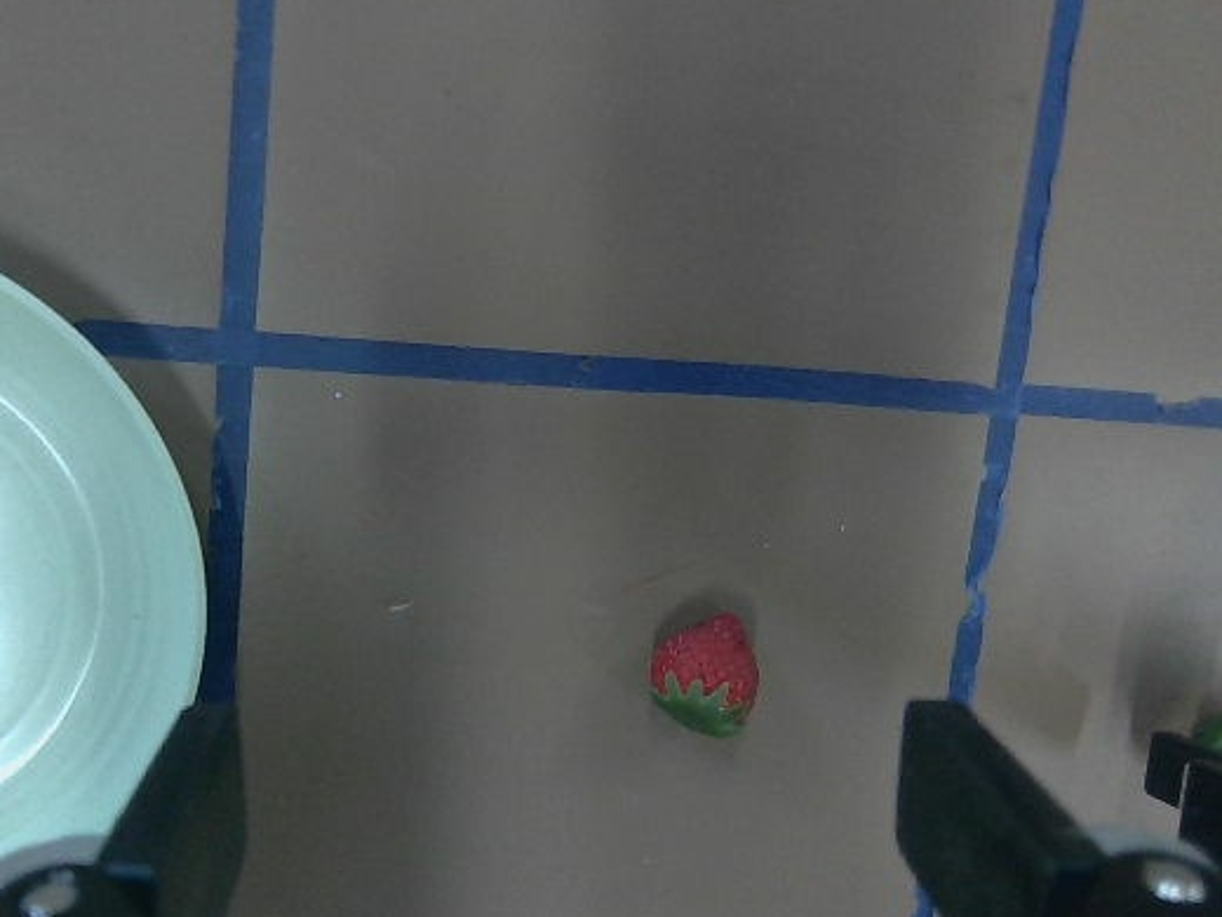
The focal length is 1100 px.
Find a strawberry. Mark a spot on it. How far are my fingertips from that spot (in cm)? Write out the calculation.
Where the fingertips would meet: at (568, 737), depth ≈ 15.9 cm
Strawberry: at (701, 673), depth ≈ 31.8 cm
Ahead = object depth − fingertip depth = 31.8 − 15.9 = 15.9 cm
Right of the fingertips ≈ 5.0 cm
Down from the fingertips ≈ 2.0 cm
Total distance = √(ahead² + right² + down²) = √(15.9² + 5.0² + 2.0²) = 16.8 cm
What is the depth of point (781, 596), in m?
0.346
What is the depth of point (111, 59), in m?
0.287
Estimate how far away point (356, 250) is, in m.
0.305
